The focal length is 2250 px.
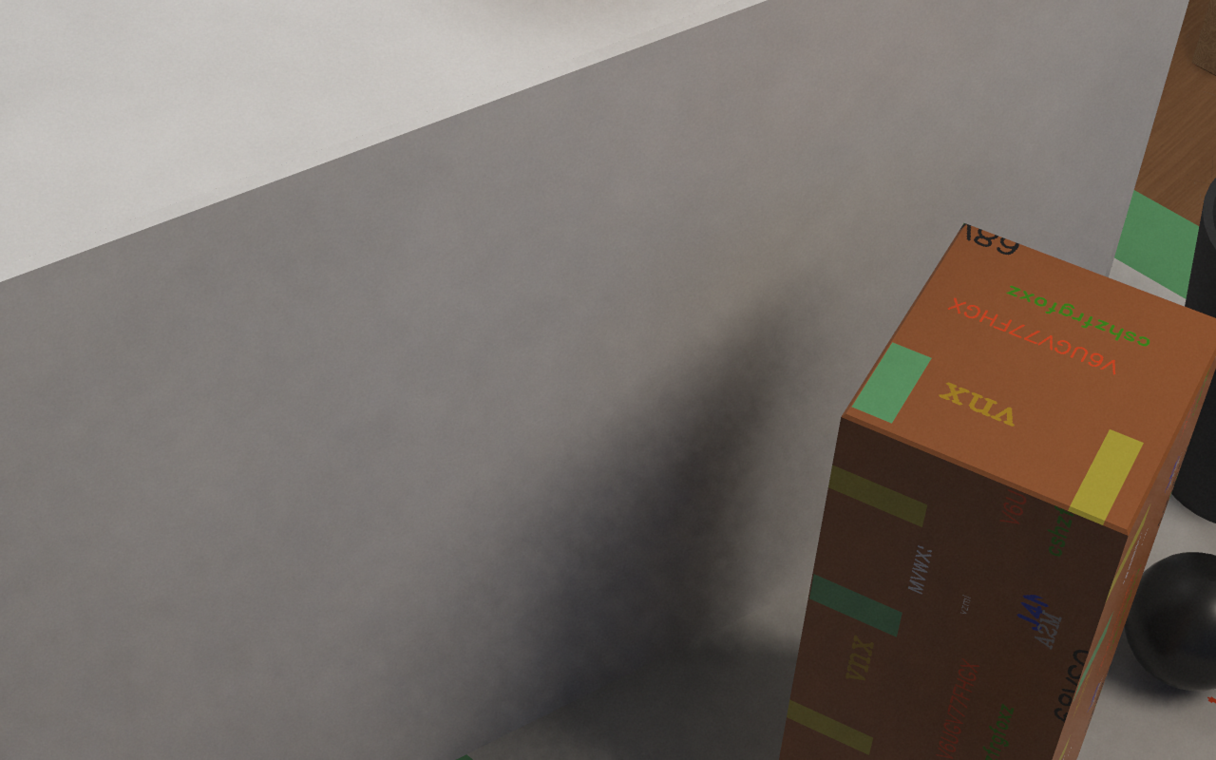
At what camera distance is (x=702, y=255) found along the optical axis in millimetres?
577

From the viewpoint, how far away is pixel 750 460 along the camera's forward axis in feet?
2.155

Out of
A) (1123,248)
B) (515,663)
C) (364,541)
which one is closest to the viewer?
(364,541)

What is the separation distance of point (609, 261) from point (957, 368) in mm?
90

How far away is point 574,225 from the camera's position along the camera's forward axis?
54.0 centimetres

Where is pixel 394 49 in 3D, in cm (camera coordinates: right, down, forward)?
(-4.8, -7.4, 50.6)

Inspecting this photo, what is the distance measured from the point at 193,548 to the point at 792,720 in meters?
0.173

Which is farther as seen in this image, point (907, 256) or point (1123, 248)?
point (1123, 248)

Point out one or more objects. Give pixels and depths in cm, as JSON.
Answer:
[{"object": "ball", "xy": [1176, 621], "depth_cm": 67.9}]

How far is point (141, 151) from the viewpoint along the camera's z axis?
0.479 meters

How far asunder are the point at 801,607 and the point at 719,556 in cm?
5.1

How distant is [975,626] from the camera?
0.547m

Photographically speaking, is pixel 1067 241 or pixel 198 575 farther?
pixel 1067 241

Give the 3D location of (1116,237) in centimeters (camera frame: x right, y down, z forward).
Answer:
(15.8, -4.4, 69.8)

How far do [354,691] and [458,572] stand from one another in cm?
4.6

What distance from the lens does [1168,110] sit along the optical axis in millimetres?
2022

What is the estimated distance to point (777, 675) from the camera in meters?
0.702

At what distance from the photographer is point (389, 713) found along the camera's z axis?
0.639 metres
